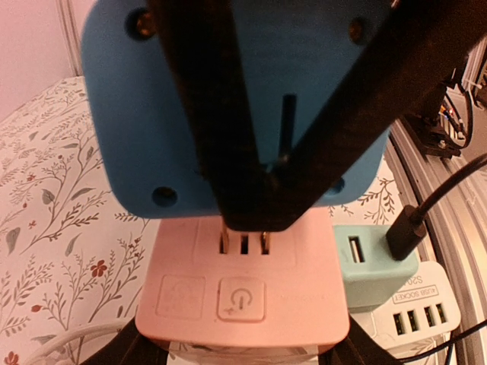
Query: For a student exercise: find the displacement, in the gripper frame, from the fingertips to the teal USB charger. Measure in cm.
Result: 4.8 cm right / 2.1 cm up / 0.2 cm back
